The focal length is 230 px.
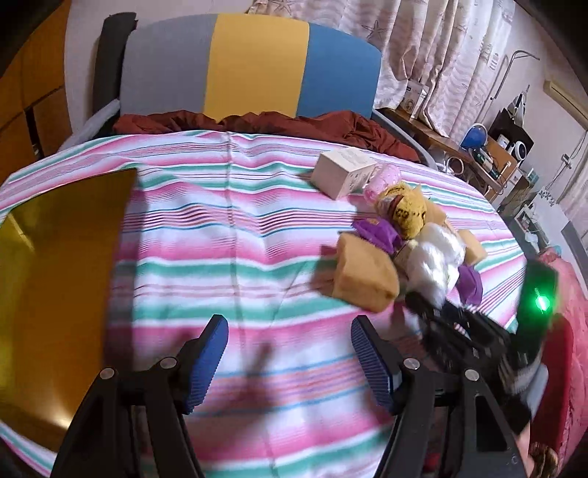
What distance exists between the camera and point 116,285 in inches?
4.98

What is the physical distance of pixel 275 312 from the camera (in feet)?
0.623

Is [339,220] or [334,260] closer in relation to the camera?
[334,260]

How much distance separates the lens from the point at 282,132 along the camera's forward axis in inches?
16.19

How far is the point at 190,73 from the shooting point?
572 millimetres

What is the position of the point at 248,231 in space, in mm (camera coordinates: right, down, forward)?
(-42, -27, 237)

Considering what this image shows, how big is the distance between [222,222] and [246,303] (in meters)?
0.093

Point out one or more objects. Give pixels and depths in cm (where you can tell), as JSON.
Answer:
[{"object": "gold box", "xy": [59, 287]}, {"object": "striped bed cover", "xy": [228, 235], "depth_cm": 22.0}, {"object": "white carton", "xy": [343, 172], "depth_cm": 27.1}, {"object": "yellow sponge", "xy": [362, 281], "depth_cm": 18.2}, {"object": "striped cloth", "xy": [220, 257], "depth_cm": 20.7}, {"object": "yellow plush toy", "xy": [406, 213], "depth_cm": 23.0}]

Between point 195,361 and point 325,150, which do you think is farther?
point 325,150

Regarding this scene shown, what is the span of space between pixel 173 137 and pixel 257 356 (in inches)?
15.16

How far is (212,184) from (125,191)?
0.115 m

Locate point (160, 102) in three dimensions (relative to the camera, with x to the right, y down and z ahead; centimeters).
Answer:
(-49.4, -59.5, 61.5)

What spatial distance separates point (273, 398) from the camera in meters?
0.143

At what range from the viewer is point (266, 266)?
0.729 ft

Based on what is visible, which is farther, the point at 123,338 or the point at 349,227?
the point at 349,227

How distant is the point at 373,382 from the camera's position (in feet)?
0.256

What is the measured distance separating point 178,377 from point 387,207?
25.8 centimetres

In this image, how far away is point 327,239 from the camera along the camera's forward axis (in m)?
0.250
